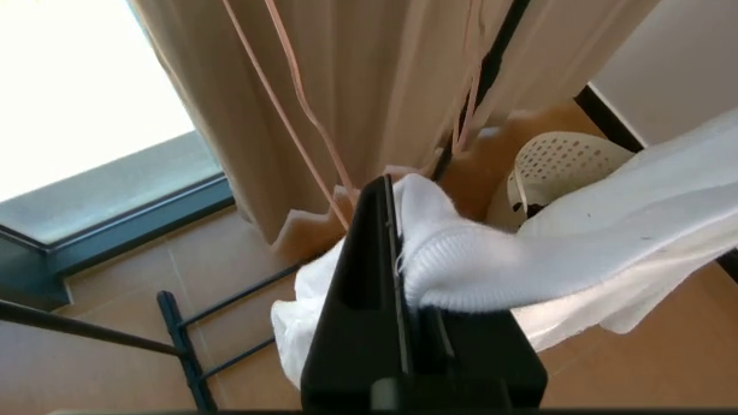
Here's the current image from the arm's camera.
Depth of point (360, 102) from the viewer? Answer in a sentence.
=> Point (360, 102) appears at a camera distance of 95.7 centimeters.
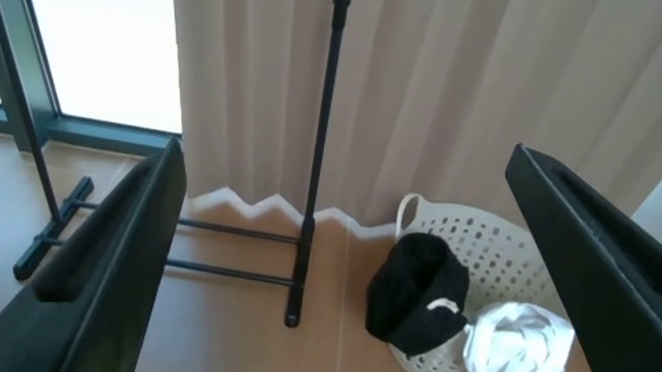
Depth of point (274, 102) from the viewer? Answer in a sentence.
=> Point (274, 102) appears at a camera distance of 128.2 centimeters.
